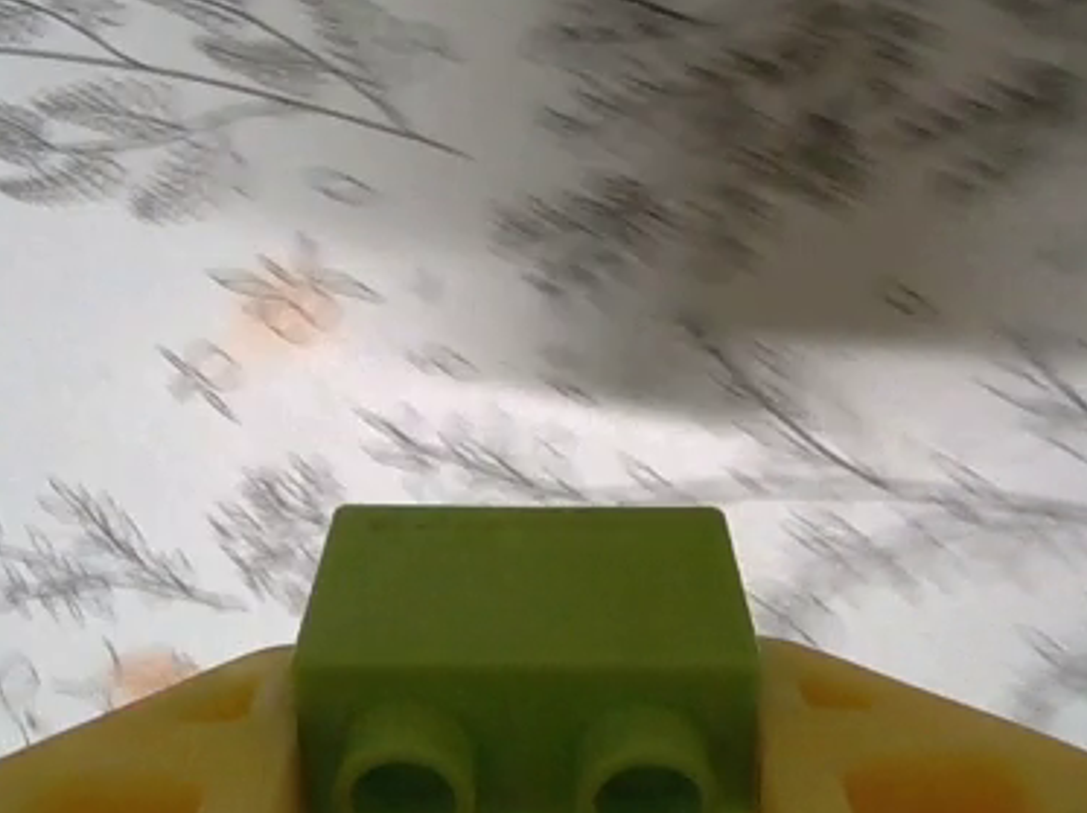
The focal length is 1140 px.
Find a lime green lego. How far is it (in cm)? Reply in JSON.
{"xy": [528, 683], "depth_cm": 7.6}
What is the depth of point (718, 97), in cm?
11.2
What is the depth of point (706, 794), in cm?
7.5
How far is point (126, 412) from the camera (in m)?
0.145
